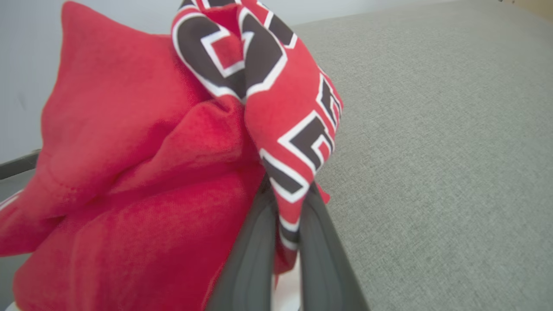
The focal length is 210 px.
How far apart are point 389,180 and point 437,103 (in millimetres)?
132

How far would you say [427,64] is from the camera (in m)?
0.281

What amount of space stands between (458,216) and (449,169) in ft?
0.150

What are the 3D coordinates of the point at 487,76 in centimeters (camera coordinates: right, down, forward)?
(27.8, -12.9, 27.4)

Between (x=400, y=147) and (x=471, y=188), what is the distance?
0.221ft

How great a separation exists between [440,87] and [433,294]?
0.775ft

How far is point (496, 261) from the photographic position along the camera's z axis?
0.152 m

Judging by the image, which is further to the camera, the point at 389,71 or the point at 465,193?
the point at 389,71

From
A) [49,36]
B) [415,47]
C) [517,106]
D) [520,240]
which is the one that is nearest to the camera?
[520,240]

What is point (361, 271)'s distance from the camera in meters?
0.145

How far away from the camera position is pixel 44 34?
369 millimetres

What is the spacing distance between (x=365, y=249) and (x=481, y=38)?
1.390 ft

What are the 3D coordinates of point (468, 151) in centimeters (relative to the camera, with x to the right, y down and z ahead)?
(18.4, -2.1, 20.3)

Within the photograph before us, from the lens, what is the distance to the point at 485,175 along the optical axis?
19.0cm

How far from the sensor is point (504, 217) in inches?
6.69

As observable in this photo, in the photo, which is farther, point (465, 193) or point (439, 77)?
point (439, 77)

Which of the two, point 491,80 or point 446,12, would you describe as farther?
point 446,12

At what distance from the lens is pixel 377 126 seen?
21.6cm

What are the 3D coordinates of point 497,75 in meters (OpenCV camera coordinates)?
(0.295, -0.132, 0.277)

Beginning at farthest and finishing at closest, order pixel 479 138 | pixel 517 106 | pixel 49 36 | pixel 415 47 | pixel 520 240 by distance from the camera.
pixel 49 36
pixel 415 47
pixel 517 106
pixel 479 138
pixel 520 240

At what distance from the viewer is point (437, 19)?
0.362m

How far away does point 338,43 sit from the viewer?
301 mm
